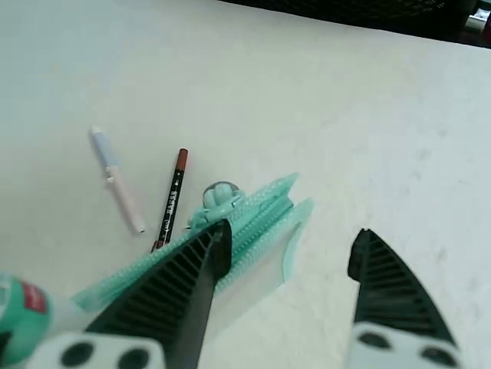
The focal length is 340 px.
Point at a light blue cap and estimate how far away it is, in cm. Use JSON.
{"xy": [103, 147], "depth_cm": 31.8}
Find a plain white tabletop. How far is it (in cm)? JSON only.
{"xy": [360, 84], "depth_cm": 32.0}
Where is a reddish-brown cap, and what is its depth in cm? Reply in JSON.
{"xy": [182, 160], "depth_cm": 30.4}
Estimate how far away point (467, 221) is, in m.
0.29
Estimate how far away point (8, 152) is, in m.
0.32
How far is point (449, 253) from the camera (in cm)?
28.3
